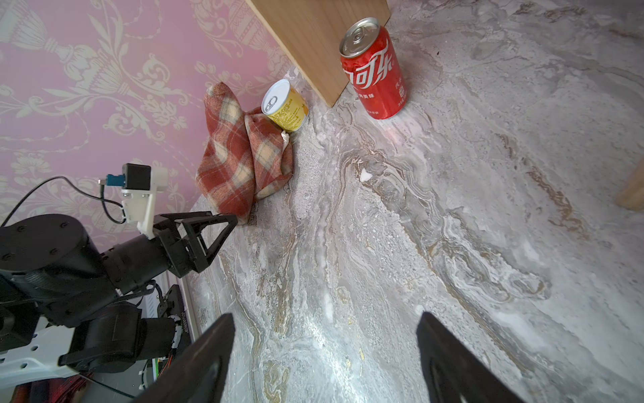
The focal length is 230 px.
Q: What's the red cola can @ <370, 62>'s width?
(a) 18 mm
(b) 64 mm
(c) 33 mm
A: b
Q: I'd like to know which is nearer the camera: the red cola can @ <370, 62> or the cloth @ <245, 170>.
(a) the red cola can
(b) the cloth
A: a
